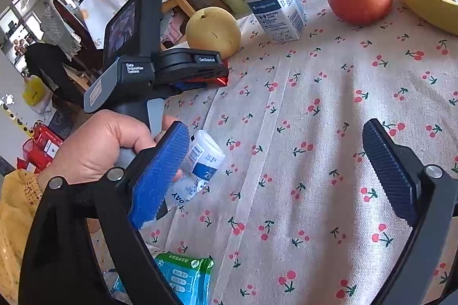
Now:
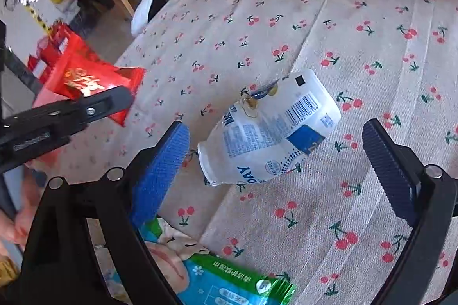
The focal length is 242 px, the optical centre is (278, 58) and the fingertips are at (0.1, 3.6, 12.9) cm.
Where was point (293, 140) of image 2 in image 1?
[195, 173]
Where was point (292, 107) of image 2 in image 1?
[189, 153]
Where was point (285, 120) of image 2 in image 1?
[187, 160]
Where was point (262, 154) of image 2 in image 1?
[182, 183]
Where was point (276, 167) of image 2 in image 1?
[190, 190]
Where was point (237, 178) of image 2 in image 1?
[173, 201]
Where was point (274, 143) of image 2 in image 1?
[187, 176]
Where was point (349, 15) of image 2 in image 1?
[236, 85]
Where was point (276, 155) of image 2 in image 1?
[189, 182]
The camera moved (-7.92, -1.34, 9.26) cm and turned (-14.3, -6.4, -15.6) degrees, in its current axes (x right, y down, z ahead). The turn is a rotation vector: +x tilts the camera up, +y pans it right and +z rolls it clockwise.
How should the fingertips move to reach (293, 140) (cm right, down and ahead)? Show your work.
Same point in image 1: (195, 173)
Lens distortion: too large to triangulate
Estimated depth ≈ 12.3 cm
Right of the camera ≈ 0.8 cm
Down from the camera ≈ 4.4 cm
From the fingertips = (right, down, depth) − fingertips = (0.8, 4.4, 12.3) − (0.1, 3.6, 12.9) = (0.7, 0.8, -0.6) cm
Between the fingers? yes
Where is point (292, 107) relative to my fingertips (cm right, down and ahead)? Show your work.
Same point in image 1: (189, 153)
Lens distortion: too large to triangulate
Estimated depth ≈ 12.7 cm
Right of the camera = (x − centre x) × depth ÷ focal length = (292 − 278) × 12.7 ÷ 242 = 0.7 cm
Down from the camera = (y − centre y) × depth ÷ focal length = (107 − 58) × 12.7 ÷ 242 = 2.6 cm
From the fingertips = (right, down, depth) − fingertips = (0.7, 2.6, 12.7) − (0.1, 3.6, 12.9) = (0.6, -1.0, -0.2) cm
Between the fingers? maybe
